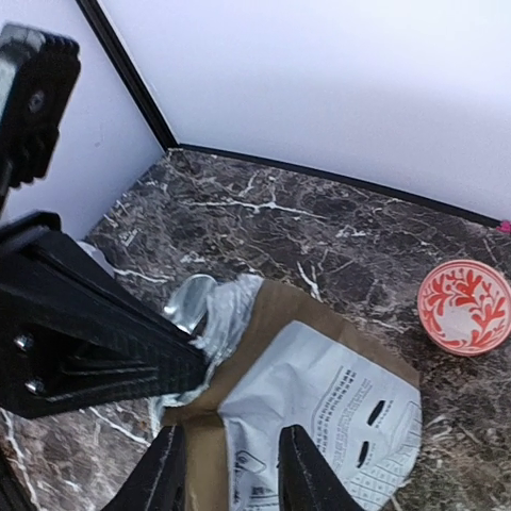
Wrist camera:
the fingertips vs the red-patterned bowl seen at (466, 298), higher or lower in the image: lower
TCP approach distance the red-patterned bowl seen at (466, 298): 25.0 cm
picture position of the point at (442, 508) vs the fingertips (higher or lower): lower
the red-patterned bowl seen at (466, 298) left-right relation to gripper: right
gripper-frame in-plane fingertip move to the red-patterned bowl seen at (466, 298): right: 27.8 cm, then down: 11.7 cm
